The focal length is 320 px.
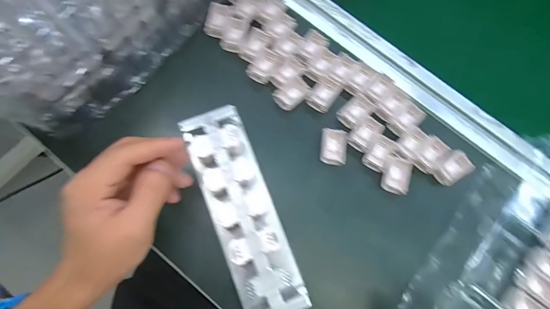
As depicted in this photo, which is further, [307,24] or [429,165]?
[307,24]

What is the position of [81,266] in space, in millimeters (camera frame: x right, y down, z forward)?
(-143, 82, 237)

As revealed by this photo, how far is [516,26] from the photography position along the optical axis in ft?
3.042

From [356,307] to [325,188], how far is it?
0.124 meters

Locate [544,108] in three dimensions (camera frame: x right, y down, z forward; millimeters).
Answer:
(708, -122, 866)

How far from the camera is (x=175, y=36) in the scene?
1.192 ft

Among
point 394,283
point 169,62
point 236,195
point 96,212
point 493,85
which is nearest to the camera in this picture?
point 96,212

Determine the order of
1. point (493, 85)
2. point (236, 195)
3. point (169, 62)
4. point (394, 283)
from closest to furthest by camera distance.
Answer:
point (236, 195)
point (394, 283)
point (169, 62)
point (493, 85)

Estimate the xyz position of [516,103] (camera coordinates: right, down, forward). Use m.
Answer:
(0.675, -0.144, 0.921)

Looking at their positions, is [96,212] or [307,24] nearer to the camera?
[96,212]

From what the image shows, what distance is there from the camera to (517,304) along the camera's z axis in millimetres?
311

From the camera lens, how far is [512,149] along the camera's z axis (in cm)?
34.9

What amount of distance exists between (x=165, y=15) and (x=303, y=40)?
151 mm

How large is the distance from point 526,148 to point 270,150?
0.893ft

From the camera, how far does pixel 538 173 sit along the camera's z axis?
0.347m

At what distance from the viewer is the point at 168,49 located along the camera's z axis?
1.200 ft

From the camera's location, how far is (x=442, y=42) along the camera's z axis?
41.29 inches

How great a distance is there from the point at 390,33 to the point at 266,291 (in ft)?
3.501

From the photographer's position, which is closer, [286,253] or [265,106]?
[286,253]

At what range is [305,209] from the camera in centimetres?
36.4

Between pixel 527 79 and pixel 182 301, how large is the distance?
3.383 feet

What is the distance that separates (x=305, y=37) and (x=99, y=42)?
207mm

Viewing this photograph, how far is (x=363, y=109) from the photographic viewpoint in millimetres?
349
